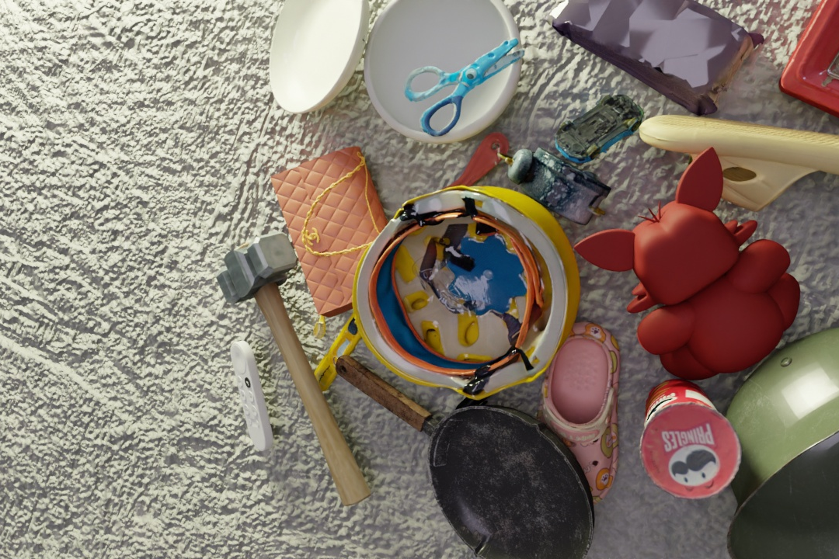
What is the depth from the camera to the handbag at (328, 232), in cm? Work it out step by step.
Edges: (298, 166), (350, 309)
Actual size parallel to the image plane ≈ 17.5 cm
Apparent size = √((350 - 298)² + (309 - 166)²) = 152 px
Focal length ≈ 710 px
Distance = focal length × actual size / apparent size = 710 × 17.5 / 152 = 81.7 cm
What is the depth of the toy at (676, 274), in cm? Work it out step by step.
Edges: (661, 206), (768, 355)
Actual size parallel to the image plane ≈ 17.5 cm
Apparent size = √((768 - 661)² + (355 - 206)²) = 183 px
Distance = focal length × actual size / apparent size = 710 × 17.5 / 183 = 67.9 cm
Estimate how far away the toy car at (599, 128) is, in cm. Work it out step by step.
Edges: (560, 153), (637, 104)
Actual size parallel to the image plane ≈ 9.5 cm
Apparent size = √((637 - 560)² + (153 - 104)²) = 91 px
Distance = focal length × actual size / apparent size = 710 × 9.5 / 91 = 74.1 cm
